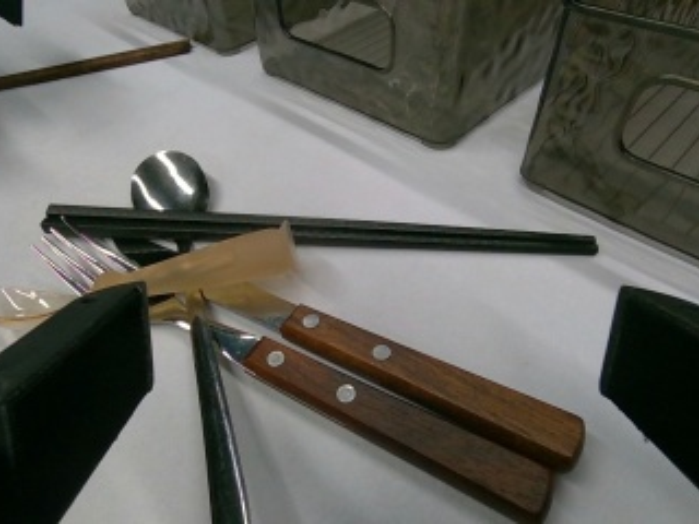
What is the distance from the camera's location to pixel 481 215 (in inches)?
8.18

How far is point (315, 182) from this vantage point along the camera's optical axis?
9.03 inches

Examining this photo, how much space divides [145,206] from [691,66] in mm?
210

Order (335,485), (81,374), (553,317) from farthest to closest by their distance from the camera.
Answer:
(553,317)
(335,485)
(81,374)

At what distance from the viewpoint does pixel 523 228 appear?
0.20 meters

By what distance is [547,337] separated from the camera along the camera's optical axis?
0.542 feet

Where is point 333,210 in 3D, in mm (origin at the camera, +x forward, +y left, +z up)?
(215, 8, 23)

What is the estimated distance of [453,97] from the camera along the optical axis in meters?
0.22

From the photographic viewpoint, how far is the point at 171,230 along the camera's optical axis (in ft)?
0.67

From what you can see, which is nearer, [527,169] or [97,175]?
[527,169]

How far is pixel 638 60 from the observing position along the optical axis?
157 mm

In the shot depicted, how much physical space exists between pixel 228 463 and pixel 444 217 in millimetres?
131

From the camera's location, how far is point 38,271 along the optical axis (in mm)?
200

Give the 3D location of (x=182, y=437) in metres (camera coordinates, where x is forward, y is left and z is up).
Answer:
(0.147, 0.053, -0.056)

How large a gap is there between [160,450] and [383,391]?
0.235 feet

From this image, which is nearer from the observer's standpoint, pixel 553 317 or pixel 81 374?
pixel 81 374

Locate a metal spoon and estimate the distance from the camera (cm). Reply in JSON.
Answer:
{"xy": [169, 182], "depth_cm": 21.8}

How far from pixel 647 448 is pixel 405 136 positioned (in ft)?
0.57

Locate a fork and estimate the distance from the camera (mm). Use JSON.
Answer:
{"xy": [77, 254], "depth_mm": 205}
